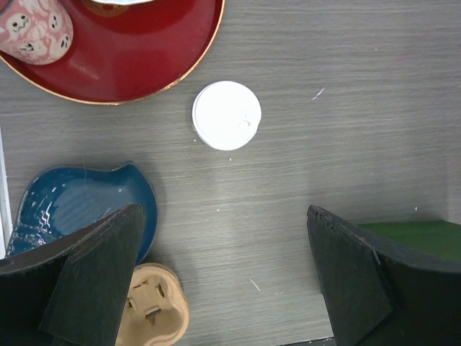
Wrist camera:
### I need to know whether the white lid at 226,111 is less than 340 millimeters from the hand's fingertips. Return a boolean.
true

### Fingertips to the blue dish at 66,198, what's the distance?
281 millimeters

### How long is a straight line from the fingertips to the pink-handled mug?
288 millimeters

